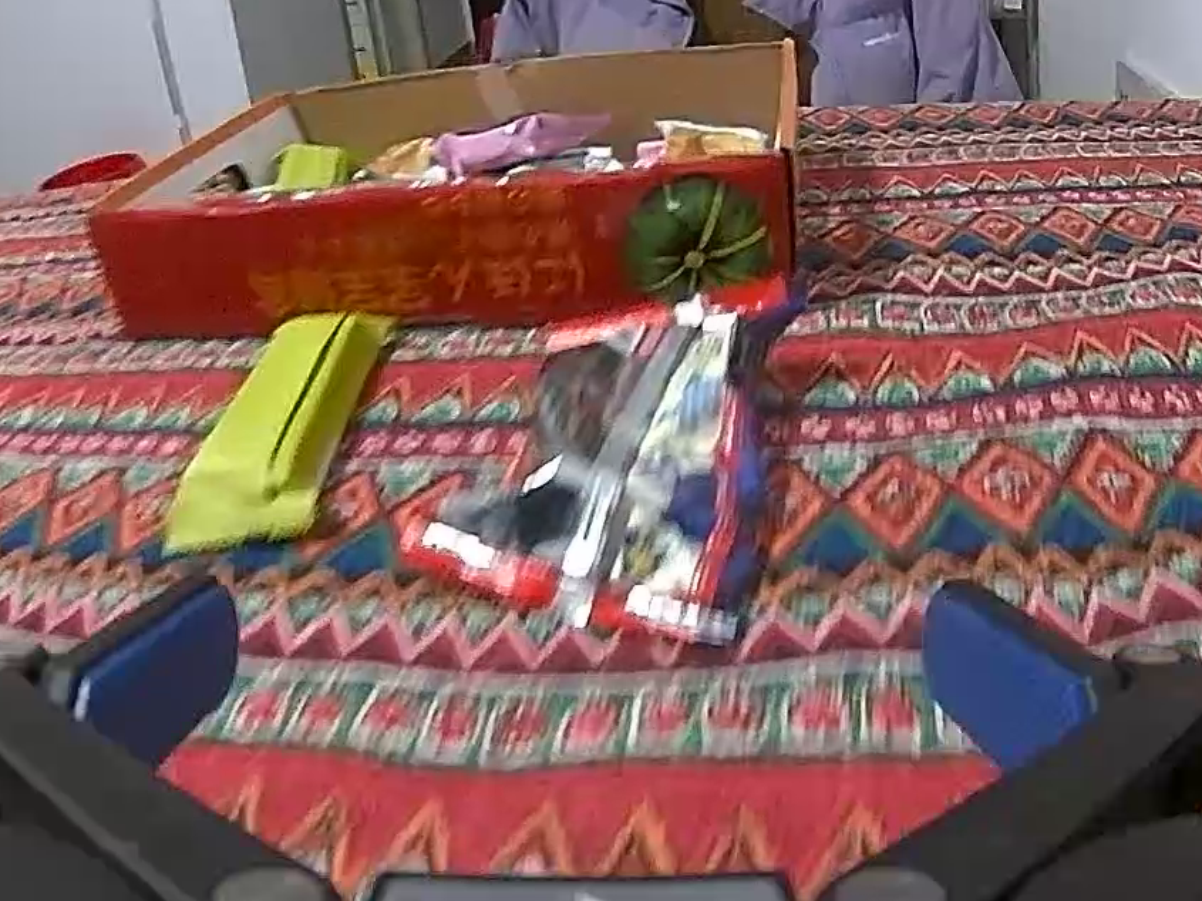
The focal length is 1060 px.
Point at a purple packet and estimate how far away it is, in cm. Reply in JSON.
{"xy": [545, 135], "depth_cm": 56.4}
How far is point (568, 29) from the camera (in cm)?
130.5
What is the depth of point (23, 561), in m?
0.330
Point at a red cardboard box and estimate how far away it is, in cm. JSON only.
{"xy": [528, 251], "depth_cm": 42.5}
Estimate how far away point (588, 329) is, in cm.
36.3
